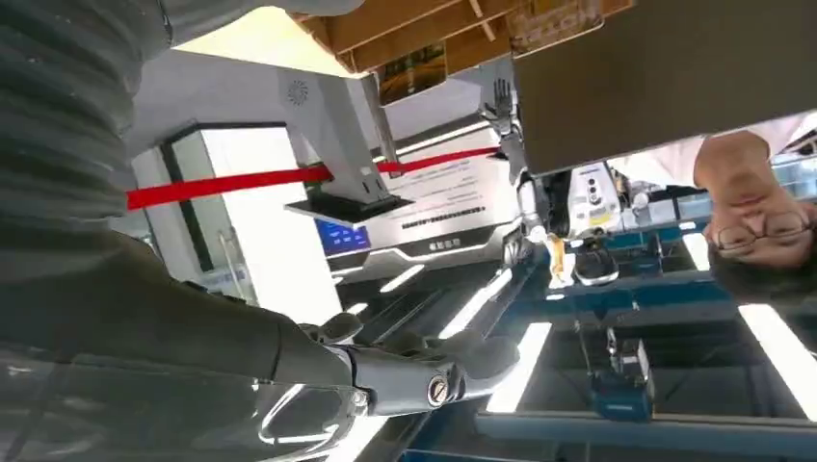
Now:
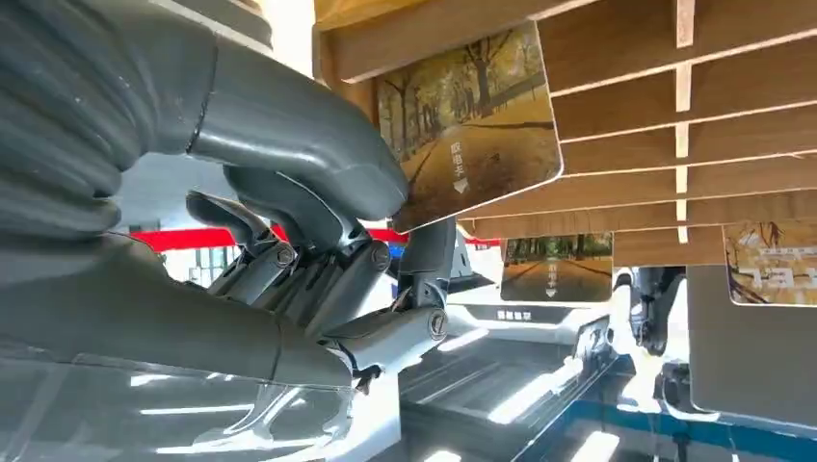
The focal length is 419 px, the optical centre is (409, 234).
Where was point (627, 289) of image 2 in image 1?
[530, 184]
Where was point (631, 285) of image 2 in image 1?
[532, 180]
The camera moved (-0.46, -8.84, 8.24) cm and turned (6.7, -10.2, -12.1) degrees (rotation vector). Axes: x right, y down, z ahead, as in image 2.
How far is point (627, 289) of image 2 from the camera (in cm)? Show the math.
In image 1: (530, 184)
Lens distortion: small
With the camera's turn undone = (530, 184) rotated by (-6.7, 10.2, 12.1) degrees = (618, 268)
Disparity in y = 268 - 289 = -21 px
Pixels from centre = 268 - 234 = 34 px
Depth = (focal length * move down - pixels from centre * move ahead) / disparity = (419 * (-8.84) - 34 * 8.24) / (-21) = (-3703.96 - 280.16) / (-21) = -3984.12 / (-21) = 189.7 cm
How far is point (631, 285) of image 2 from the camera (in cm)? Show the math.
In image 1: (532, 180)
Lens distortion: small
With the camera's turn undone = (532, 180) rotated by (-6.7, 10.2, 12.1) degrees = (621, 264)
Disparity in y = 264 - 285 = -21 px
Pixels from centre = 264 - 234 = 30 px
Depth = (focal length * move down - pixels from centre * move ahead) / disparity = (419 * (-8.84) - 30 * 8.24) / (-21) = (-3703.96 - 247.2) / (-21) = -3951.16 / (-21) = 188.2 cm
